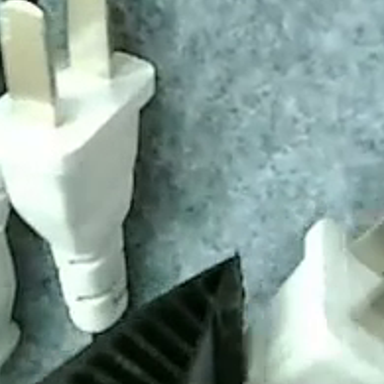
The spot at (x=62, y=196) from the spot at (x=269, y=126), distance, in inches?
=> 1.1
Can you see whether the spot at (x=22, y=22) or the spot at (x=292, y=187) is farther from the camera?
=> spot at (x=292, y=187)
From where this photo was taken, how far away is the spot at (x=269, y=126), in inches?
=> 4.7
Camera-to-spot at (x=109, y=288) range, in inches?
=> 5.1
Check whether the distance from the camera to the spot at (x=62, y=196) exceeds 6 inches.
=> no
Calculate the distance from the spot at (x=292, y=187) to the spot at (x=109, y=288). Report lengths in inches.
=> 1.2
